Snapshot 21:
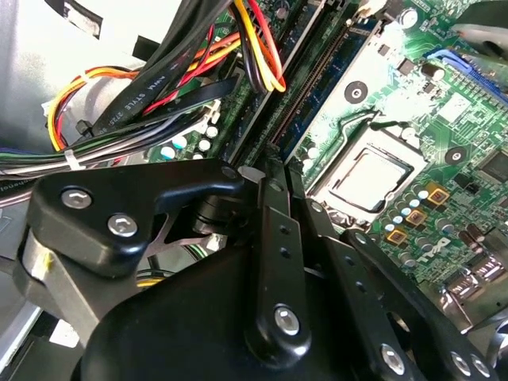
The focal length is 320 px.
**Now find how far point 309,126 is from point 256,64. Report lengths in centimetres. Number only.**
7.1

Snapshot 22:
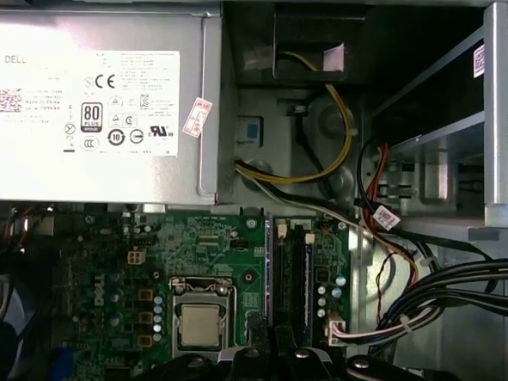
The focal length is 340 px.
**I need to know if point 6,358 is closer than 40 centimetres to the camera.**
yes

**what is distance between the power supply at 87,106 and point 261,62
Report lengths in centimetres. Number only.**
11.1

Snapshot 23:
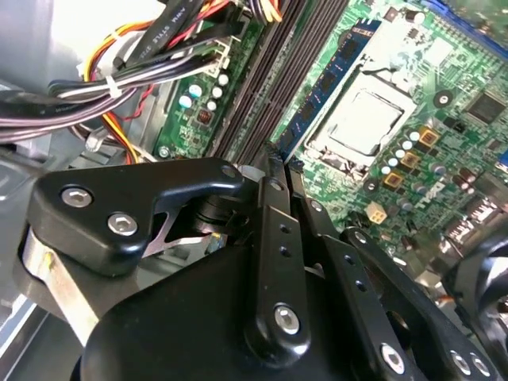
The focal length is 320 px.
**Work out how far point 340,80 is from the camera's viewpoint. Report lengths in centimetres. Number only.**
14.4

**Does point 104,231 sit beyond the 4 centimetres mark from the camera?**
yes

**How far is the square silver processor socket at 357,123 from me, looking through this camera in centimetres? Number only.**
20.4

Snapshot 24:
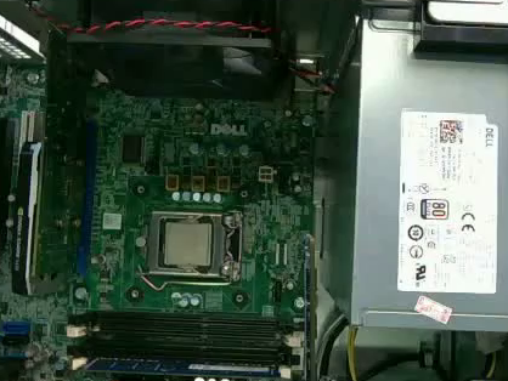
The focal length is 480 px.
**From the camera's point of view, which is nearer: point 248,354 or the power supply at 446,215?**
power supply at 446,215

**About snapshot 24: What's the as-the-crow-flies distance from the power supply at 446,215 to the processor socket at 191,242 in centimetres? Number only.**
19.0

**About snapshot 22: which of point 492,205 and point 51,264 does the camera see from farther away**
point 51,264

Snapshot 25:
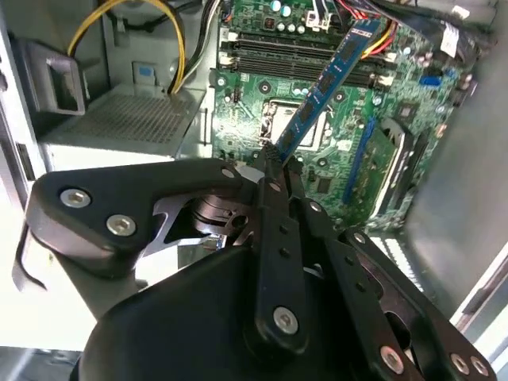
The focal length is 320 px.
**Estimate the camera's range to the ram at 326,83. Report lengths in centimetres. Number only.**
15.1

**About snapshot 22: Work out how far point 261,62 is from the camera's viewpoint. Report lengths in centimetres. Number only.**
20.9

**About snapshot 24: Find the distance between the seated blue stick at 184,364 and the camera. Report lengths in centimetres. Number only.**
32.9

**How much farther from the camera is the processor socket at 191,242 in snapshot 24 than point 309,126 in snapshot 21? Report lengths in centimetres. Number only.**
18.5

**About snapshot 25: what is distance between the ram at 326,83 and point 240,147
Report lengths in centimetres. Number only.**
19.9

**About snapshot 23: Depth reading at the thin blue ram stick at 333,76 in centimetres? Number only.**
15.0

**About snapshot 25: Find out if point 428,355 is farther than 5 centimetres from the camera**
yes

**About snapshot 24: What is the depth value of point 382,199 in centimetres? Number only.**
20.5

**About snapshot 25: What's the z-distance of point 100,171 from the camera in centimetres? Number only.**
8.3

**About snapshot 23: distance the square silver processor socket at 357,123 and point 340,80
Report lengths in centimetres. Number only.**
6.7

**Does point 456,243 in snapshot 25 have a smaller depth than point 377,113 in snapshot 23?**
no

